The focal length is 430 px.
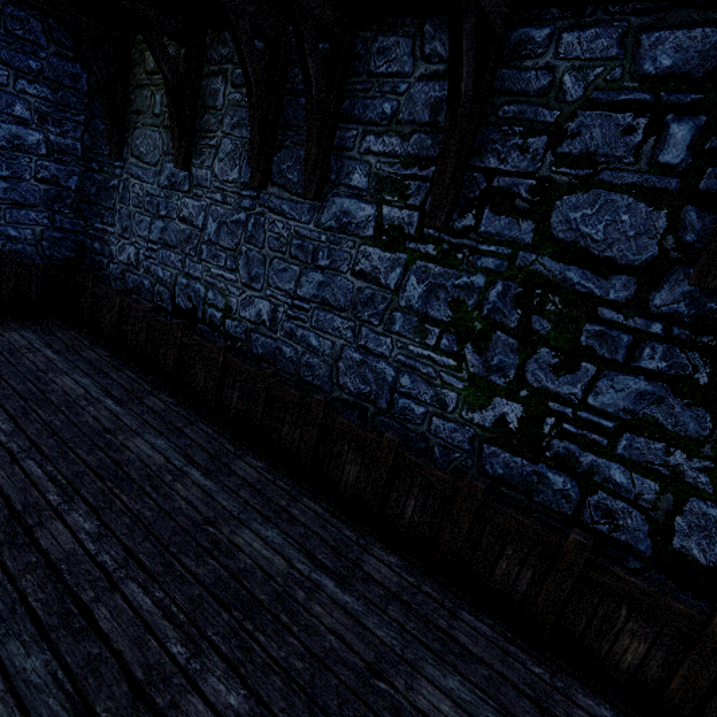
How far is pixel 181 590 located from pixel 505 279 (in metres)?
3.84

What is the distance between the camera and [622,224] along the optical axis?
355 centimetres

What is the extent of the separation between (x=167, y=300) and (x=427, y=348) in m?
4.83

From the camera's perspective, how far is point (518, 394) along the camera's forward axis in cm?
407

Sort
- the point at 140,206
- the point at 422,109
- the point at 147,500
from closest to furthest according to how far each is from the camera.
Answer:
the point at 147,500, the point at 422,109, the point at 140,206

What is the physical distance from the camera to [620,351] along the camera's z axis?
141 inches

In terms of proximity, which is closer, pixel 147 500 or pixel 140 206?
pixel 147 500

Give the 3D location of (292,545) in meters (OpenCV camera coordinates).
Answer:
(-0.65, 1.82, 4.06)

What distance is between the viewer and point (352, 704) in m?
2.78

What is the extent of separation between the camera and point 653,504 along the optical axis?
3.52m

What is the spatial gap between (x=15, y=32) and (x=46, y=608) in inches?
334

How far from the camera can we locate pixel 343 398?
5.24 meters

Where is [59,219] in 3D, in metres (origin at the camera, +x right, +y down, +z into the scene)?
(-5.60, -2.59, 8.04)

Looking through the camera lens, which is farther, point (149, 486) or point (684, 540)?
point (149, 486)

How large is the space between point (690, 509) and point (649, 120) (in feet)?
9.92

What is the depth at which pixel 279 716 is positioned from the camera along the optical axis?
259cm

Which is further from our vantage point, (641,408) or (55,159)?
(55,159)

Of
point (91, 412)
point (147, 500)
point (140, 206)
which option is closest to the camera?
point (147, 500)

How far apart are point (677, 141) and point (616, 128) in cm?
44

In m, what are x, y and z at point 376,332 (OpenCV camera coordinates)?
(0.20, -0.29, 4.91)

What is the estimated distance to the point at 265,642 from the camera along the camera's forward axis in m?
3.03

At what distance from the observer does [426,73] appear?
439 centimetres

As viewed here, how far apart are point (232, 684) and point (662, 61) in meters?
5.35
